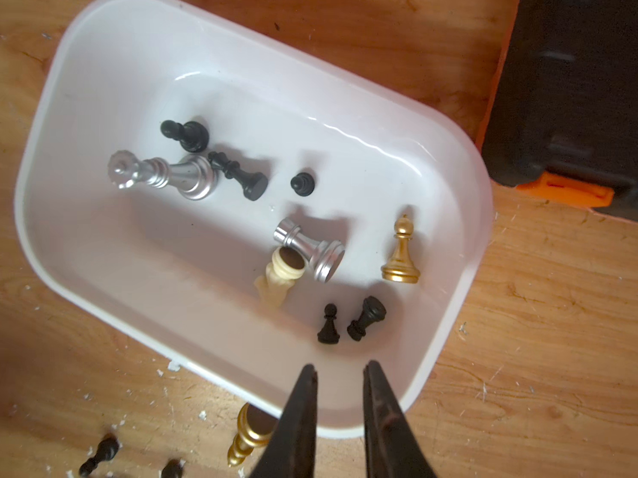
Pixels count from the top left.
The fingertips would draw even with the black pawn located at 372,314 after a forward move of 85 mm.
I need to move sideways to line up with the black pawn located at 372,314, and the move is 19 mm right.
